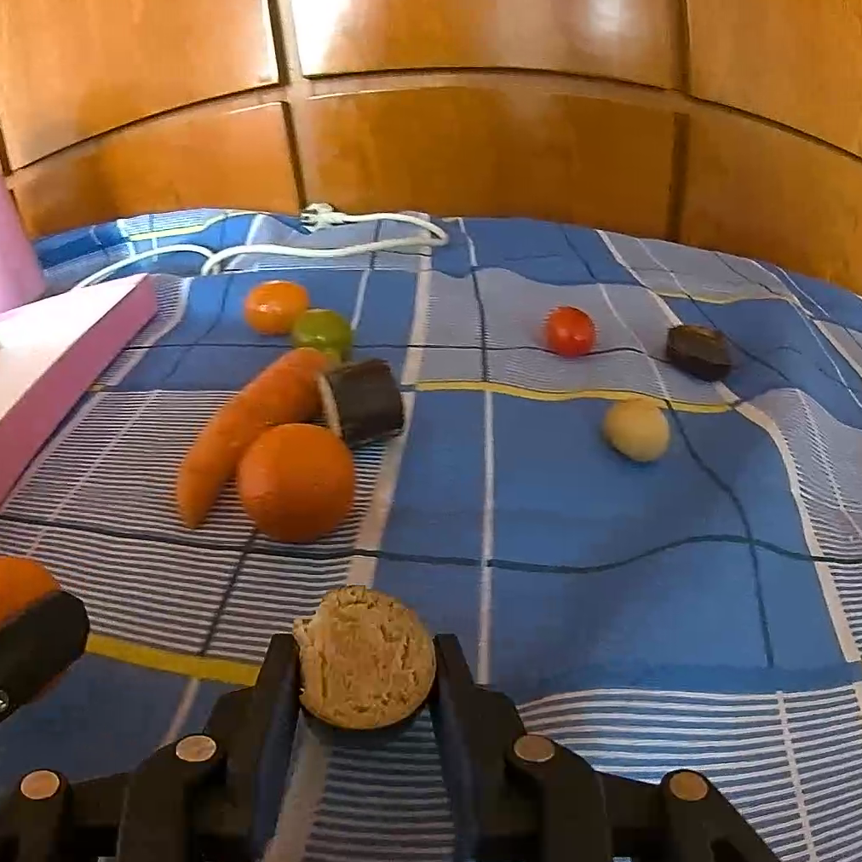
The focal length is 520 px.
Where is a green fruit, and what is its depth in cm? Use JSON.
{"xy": [324, 330], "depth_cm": 25.1}
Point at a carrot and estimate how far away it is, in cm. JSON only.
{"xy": [281, 396], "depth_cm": 21.0}
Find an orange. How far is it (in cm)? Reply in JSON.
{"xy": [295, 477], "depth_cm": 15.9}
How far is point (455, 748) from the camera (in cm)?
8.1
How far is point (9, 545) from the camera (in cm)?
18.3
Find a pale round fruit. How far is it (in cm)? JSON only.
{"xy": [636, 427], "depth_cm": 18.4}
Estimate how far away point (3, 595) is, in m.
0.107
